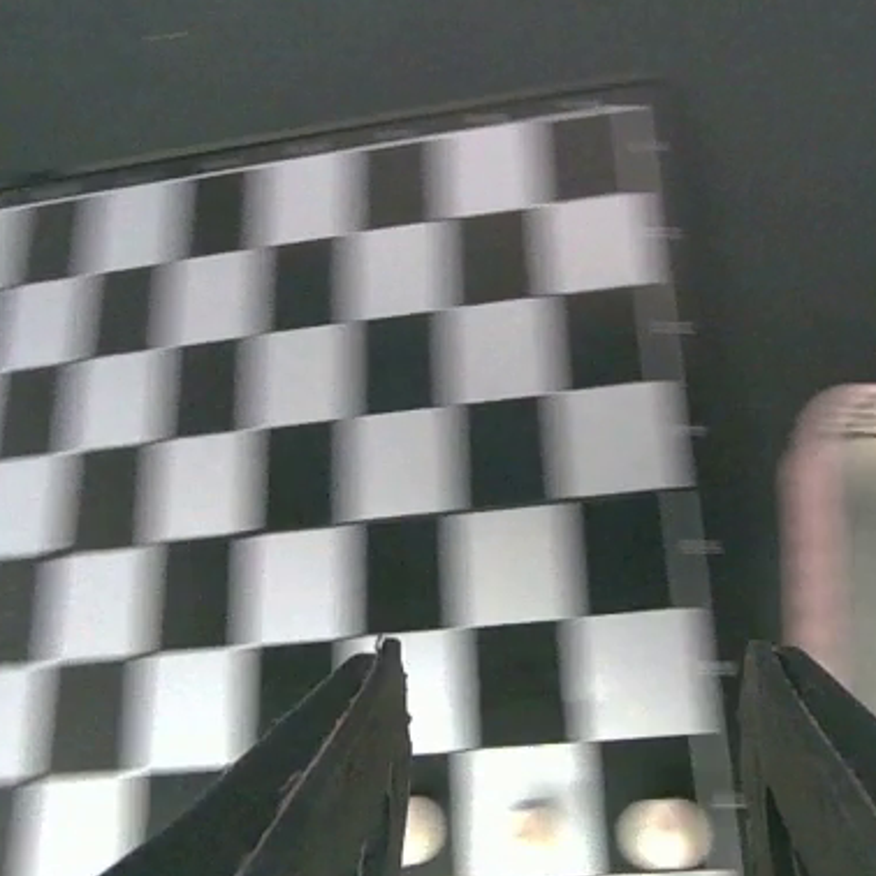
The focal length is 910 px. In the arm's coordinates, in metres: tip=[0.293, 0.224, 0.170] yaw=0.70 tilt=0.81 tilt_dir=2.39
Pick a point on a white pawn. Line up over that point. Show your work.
White pawn: at (427, 821)
Where the gripper would land: (650, 711)
Gap right in the picture ≈ -0.057 m
Gap up in the picture ≈ -0.026 m
Picture right, in the arm's axes = (cos(yaw), sin(yaw)) = (cos(0.70), sin(0.70)) = (0.765, 0.644)
Picture up, in the arm's axes = (-sin(yaw), cos(yaw)) = (-0.644, 0.765)
Move = gap right × picture right + gap up × picture up = -0.057 × (0.765, 0.644) + (-0.026) × (-0.644, 0.765) = (-0.027, -0.057) m
Goal = tip + move = (0.293, 0.224) + (-0.027, -0.057) = (0.266, 0.167) m
Length of the move = √((-0.027)² + (-0.057)²) = 0.063 m
Lined up before moving (within 0.02 m)? 0.063 ≥ 0.02, so no
